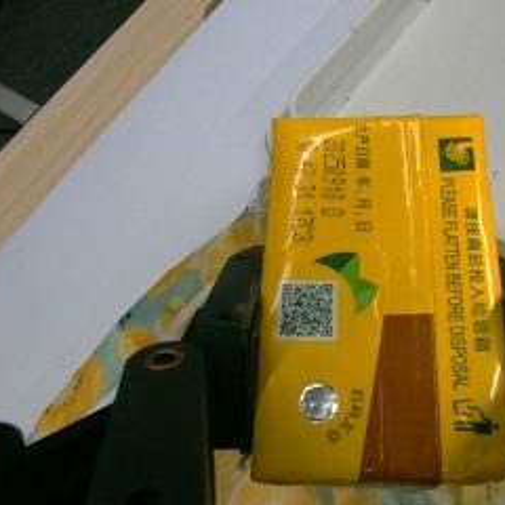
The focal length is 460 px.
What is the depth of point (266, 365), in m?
0.08
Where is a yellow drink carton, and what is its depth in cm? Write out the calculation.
Pixel: (379, 306)
Edge pixels: (261, 298), (501, 298)
Span in the image = 501 - 261 = 240 px
True span ≈ 4.2 cm
Distance from the camera = focal length × true span / span in the image = 460 × 4.2 / 240 = 8.1 cm
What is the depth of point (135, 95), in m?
0.38
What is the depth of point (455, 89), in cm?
33.1
